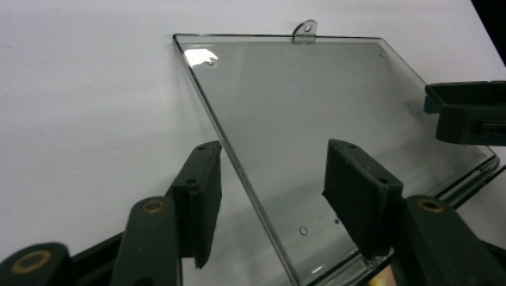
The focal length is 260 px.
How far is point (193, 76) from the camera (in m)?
0.131
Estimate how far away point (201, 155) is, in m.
0.079
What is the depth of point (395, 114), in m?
0.204
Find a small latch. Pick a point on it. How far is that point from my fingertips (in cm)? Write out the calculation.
Where the fingertips would meet: pixel (274, 160), depth ≈ 11.4 cm
Small latch: pixel (304, 32), depth ≈ 17.8 cm
Ahead = object depth - fingertip depth = 17.8 - 11.4 = 6.4 cm
Right of the fingertips ≈ 2.6 cm
Down from the fingertips ≈ -8.4 cm
Total distance = sqrt(ahead^2 + right^2 + down^2) = sqrt(6.4^2 + 2.6^2 + (-8.4)^2) = 10.9 cm
